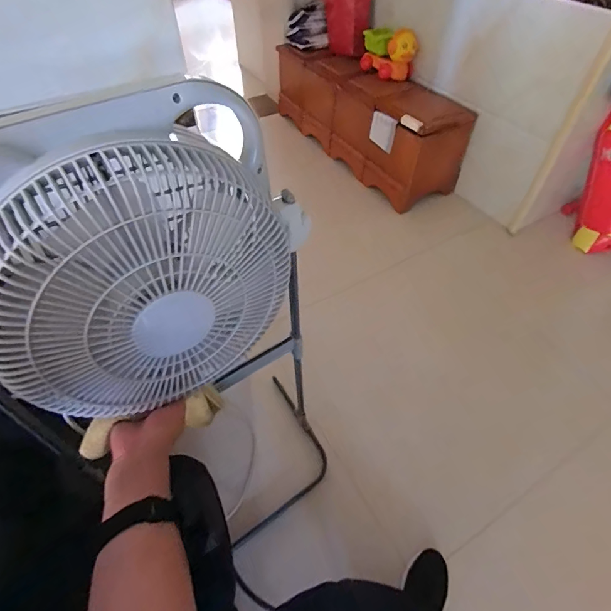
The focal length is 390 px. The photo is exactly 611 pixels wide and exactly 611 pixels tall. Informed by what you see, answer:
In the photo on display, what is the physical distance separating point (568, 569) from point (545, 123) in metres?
1.27

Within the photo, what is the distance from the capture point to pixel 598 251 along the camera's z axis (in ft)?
4.77

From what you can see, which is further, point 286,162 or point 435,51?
point 286,162

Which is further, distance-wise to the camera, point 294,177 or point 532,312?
point 294,177

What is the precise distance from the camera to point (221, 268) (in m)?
0.41

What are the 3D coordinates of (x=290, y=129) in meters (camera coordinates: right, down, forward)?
(-0.090, -1.008, 2.134)

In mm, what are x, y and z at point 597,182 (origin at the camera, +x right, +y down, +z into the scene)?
(1037, -446, 1360)

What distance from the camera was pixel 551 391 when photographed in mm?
1223

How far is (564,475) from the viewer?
3.351 ft

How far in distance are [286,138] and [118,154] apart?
1.92 metres

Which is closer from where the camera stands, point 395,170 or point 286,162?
point 395,170

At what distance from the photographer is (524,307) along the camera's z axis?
56.02 inches

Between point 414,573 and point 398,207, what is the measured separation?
4.144 feet

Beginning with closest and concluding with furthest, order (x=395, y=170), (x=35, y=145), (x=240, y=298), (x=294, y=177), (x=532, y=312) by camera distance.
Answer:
(x=35, y=145) < (x=240, y=298) < (x=532, y=312) < (x=395, y=170) < (x=294, y=177)

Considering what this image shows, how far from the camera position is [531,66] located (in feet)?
4.09

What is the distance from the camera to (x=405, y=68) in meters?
1.54

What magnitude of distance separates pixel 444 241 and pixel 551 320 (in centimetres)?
48.1

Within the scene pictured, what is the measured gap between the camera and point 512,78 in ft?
4.29

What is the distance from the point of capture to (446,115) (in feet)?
4.54

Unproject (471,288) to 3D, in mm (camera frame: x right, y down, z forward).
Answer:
(639, -73, 1505)

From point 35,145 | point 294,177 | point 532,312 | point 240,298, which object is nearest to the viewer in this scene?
point 35,145

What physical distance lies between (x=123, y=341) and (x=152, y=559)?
0.20 metres

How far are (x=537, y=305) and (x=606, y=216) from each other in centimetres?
42.2
